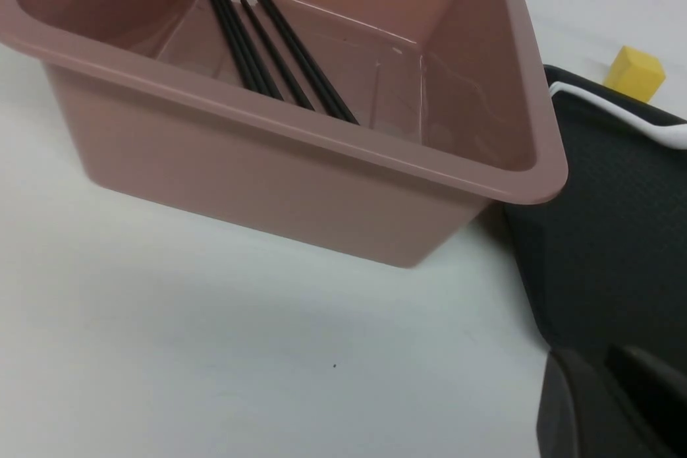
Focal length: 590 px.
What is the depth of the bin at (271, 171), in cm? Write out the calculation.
Actual size ≈ 19.8 cm
Edges: (70, 133), (558, 133)
Size in the image = 558 - 70 = 488 px
Distance = focal length · actual size / size in the image = 590 · 19.8 / 488 = 23.9 cm
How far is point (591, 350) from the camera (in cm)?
28.4
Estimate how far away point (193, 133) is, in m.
0.218
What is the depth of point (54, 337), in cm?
21.1
